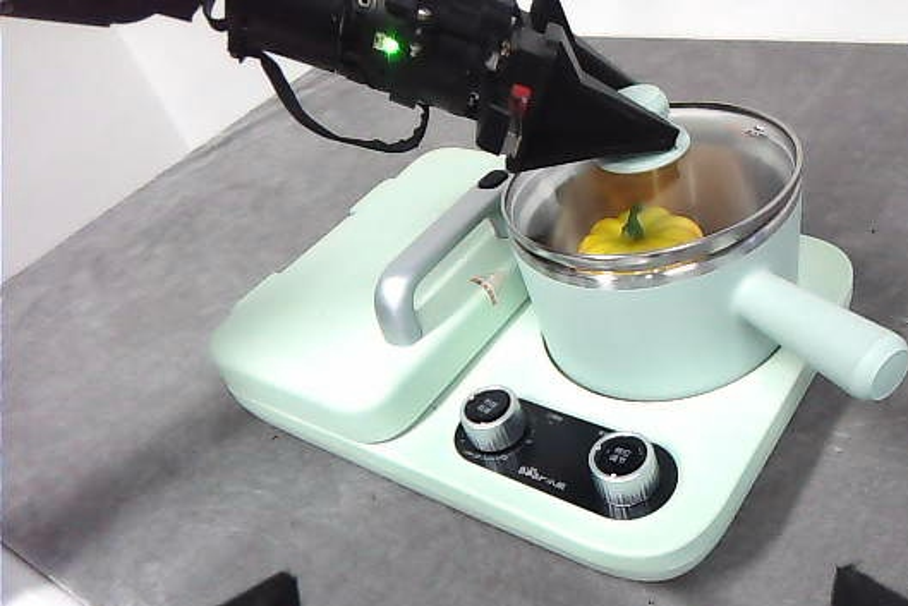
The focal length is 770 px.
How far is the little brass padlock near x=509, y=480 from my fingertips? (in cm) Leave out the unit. Not in this picture
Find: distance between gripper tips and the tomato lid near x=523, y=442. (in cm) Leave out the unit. Not in this picture
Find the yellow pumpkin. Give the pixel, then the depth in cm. x=641, y=232, 44.4 centimetres
